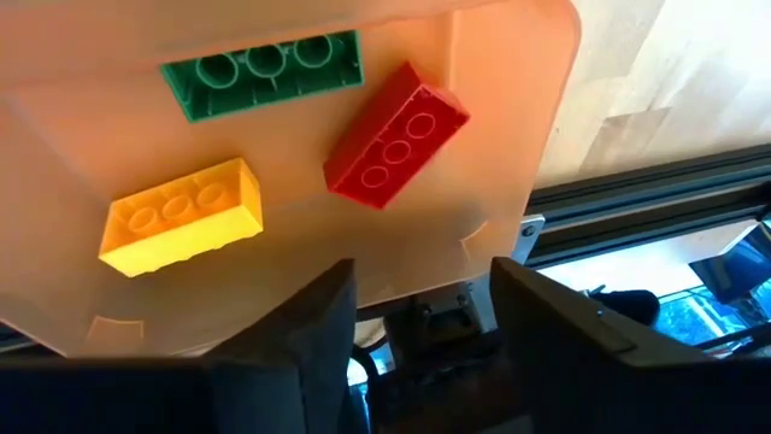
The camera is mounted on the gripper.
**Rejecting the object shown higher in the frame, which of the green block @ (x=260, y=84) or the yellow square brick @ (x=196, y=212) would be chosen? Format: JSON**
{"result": "the yellow square brick"}

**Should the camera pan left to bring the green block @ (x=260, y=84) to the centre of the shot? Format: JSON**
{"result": "yes"}

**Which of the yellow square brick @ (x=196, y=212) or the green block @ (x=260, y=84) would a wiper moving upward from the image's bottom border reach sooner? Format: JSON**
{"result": "the yellow square brick"}

